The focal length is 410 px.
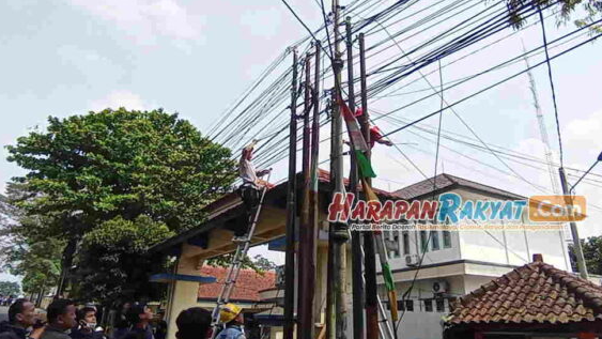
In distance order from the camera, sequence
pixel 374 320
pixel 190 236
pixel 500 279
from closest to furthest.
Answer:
pixel 374 320 → pixel 500 279 → pixel 190 236

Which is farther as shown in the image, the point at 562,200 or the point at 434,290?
the point at 434,290

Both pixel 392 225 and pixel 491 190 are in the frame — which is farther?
pixel 491 190

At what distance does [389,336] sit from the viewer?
6.28m

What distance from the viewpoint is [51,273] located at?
3127cm

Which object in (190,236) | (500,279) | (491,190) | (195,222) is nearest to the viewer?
(500,279)

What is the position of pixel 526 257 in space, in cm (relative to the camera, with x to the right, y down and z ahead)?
(1011, 392, 1800)

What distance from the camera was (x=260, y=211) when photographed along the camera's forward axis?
28.2 ft

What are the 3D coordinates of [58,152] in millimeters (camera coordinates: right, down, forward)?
(-9543, -691, 16357)

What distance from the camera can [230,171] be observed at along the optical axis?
17.1 m

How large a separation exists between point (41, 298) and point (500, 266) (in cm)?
4176

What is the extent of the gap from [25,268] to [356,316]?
3566 cm

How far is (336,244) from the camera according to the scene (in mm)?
5707

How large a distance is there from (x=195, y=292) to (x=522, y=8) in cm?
1186

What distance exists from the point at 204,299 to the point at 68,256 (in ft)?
23.4

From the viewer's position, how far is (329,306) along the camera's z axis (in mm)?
6128

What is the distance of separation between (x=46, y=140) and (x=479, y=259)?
58.9 ft

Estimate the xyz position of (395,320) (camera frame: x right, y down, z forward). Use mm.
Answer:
(1347, 2146, 5837)

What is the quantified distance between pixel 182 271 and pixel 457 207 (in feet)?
32.0

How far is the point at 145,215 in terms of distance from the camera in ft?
47.2

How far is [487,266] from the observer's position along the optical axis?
1630 centimetres

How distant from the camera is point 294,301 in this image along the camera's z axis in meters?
6.81

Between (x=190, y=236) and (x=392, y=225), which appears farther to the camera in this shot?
(x=190, y=236)
